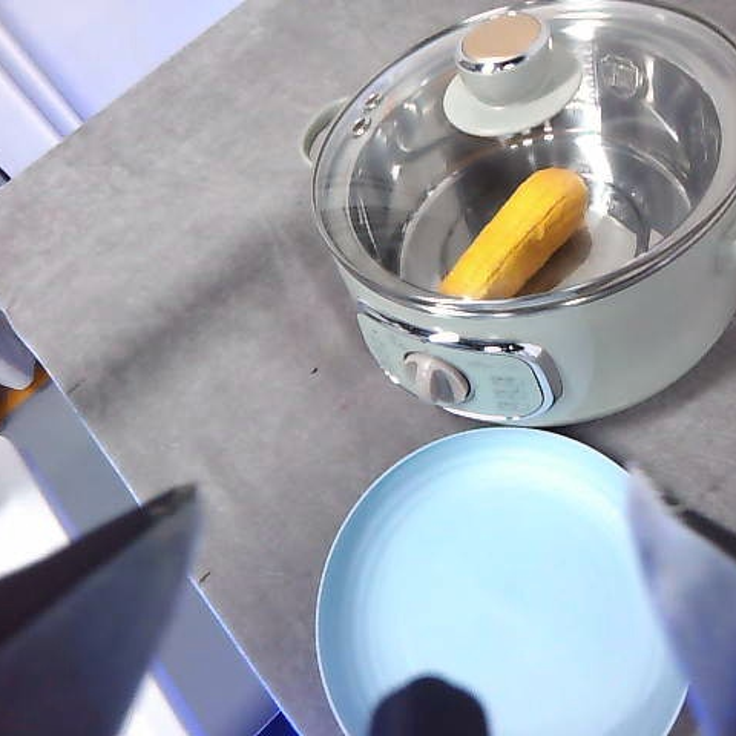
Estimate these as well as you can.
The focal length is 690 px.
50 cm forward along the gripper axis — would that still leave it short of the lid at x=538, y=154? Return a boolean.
False
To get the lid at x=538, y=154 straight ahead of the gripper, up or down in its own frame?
It's up.
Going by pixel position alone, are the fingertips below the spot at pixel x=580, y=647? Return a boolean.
False.
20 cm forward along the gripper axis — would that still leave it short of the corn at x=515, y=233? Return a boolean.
True
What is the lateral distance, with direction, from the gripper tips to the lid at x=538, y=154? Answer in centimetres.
8.3 cm to the right.
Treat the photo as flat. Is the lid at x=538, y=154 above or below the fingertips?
In the photo, the lid at x=538, y=154 is above the fingertips.
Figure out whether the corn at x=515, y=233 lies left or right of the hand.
Right for the corn at x=515, y=233.
